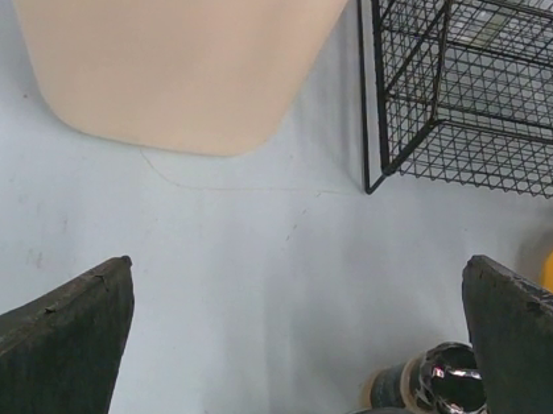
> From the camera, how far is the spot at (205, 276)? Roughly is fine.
Roughly 40 centimetres
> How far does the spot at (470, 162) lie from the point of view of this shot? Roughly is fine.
Roughly 49 centimetres
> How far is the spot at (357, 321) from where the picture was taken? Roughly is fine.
Roughly 41 centimetres
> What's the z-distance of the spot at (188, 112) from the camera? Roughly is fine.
Roughly 37 centimetres
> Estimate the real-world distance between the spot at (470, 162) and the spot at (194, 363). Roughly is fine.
Roughly 29 centimetres
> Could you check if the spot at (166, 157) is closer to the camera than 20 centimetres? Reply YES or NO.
NO
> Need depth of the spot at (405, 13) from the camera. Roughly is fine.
Roughly 53 centimetres
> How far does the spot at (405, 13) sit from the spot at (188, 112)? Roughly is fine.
Roughly 27 centimetres
